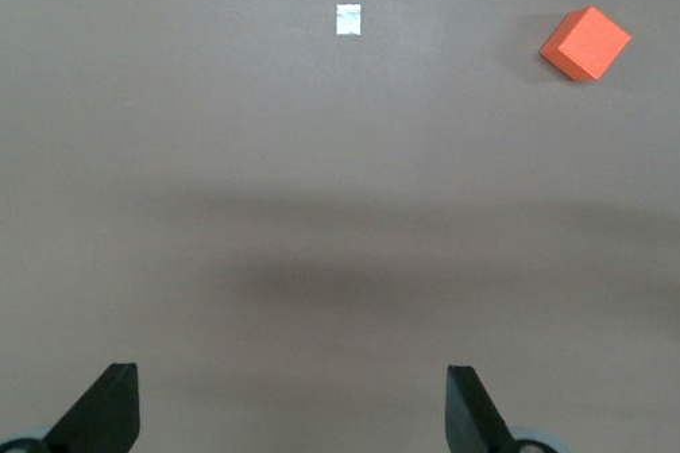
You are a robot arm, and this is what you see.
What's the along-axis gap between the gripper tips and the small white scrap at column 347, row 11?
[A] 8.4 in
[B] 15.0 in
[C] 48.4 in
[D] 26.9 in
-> B
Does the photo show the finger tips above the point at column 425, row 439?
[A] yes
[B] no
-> A
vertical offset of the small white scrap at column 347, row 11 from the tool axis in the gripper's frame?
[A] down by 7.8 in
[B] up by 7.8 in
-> B
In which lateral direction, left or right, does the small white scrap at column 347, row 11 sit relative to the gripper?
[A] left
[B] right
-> B
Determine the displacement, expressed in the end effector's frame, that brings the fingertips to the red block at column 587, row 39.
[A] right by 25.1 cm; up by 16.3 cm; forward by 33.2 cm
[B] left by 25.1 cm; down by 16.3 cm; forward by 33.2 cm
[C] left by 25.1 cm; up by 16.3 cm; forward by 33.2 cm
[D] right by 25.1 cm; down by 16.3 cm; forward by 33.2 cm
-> A
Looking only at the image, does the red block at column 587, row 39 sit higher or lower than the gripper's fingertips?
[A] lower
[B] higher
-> B
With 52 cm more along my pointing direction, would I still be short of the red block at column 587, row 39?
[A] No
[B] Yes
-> A
